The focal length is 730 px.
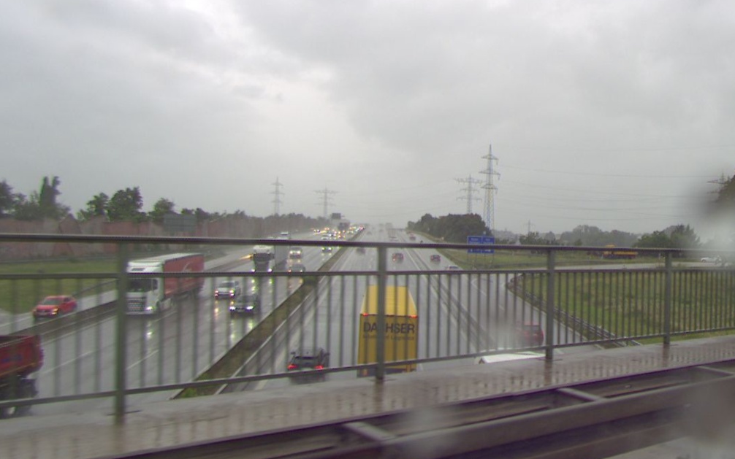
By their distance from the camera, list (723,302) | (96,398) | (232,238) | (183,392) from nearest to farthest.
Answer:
(232,238) → (723,302) → (183,392) → (96,398)

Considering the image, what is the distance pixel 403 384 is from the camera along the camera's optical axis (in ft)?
102

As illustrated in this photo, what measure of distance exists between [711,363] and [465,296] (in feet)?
10.00

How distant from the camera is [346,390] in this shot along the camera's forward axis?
84.9 feet

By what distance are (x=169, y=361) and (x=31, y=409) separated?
1131 inches

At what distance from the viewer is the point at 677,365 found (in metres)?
7.55

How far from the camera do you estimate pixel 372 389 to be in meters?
31.5

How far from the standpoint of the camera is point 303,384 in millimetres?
31754

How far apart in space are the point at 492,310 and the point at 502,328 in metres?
0.29

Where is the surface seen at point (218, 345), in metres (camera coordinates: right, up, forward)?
(-1.20, -0.94, 6.29)

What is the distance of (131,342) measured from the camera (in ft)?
19.6

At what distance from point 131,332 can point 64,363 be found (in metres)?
0.49

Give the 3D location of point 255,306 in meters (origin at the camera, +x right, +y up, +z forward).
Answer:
(-0.93, -0.64, 6.44)

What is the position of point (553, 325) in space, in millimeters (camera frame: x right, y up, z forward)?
(2204, -1101, 8331)

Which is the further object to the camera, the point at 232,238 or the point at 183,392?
the point at 183,392

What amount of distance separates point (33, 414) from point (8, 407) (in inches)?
52.2

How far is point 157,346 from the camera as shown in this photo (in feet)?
19.9

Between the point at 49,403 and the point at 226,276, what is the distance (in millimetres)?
28891

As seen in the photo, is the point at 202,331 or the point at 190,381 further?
the point at 190,381

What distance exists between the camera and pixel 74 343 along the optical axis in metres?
5.73

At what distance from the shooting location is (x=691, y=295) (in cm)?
983

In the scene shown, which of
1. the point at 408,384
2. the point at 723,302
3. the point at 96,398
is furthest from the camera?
the point at 96,398

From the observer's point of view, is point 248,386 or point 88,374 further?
point 248,386
